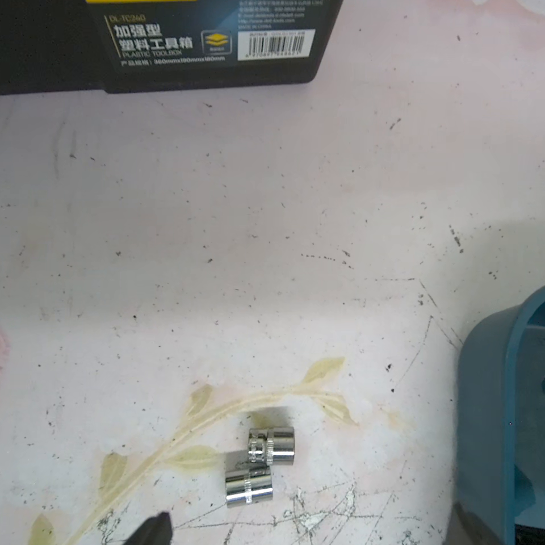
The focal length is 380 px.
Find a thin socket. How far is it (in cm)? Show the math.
Location: (271, 447)
Opposite edges: (248, 446), (294, 446)
Apparent size = 294 - 248 = 46 px
True size ≈ 2.5 cm
Distance = focal length * true size / apparent size = 380 * 2.5 / 46 = 20.7 cm
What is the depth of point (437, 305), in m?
0.26
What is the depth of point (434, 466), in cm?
24.5
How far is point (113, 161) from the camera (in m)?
0.23
